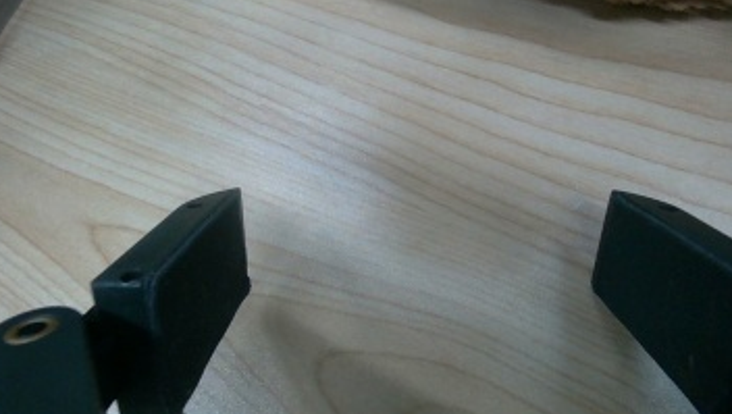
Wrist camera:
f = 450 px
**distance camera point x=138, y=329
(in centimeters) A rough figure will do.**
6 cm

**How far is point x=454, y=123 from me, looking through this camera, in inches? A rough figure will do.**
5 in

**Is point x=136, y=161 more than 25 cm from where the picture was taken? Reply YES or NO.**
NO

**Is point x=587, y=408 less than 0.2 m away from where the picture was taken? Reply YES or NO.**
YES

